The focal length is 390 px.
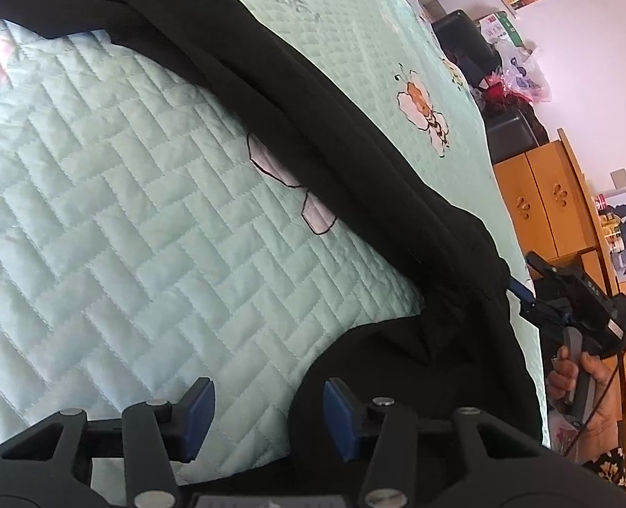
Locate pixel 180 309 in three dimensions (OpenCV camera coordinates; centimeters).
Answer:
(-5.9, 2.5, 16.8)

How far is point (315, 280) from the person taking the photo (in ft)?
0.79

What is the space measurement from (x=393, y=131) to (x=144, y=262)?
33.9cm

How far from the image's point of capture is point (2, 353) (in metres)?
0.10

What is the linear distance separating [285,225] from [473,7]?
2660 mm

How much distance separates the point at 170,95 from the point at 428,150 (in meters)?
0.37

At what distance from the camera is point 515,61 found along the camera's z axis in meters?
1.70

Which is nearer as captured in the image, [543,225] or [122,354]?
[122,354]

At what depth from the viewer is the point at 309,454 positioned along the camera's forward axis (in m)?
0.18

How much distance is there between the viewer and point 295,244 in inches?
9.36

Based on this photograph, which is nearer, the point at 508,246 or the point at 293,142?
the point at 293,142

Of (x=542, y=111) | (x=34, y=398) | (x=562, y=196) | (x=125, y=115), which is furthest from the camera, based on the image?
(x=542, y=111)

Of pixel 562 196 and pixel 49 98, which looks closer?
pixel 49 98

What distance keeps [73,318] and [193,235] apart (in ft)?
0.24

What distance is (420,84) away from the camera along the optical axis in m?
0.59

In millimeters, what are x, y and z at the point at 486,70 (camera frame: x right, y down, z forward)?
(839, -877, 1594)

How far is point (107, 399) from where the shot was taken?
0.427ft

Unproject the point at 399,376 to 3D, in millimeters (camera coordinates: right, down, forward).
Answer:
(59, 80, 248)

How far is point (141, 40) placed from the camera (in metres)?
0.19

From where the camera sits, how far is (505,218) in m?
0.69

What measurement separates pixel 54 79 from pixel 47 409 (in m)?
0.15

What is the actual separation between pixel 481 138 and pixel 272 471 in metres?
0.79

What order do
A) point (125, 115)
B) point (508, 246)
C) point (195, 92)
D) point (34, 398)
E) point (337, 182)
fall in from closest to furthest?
point (34, 398) < point (125, 115) < point (195, 92) < point (337, 182) < point (508, 246)
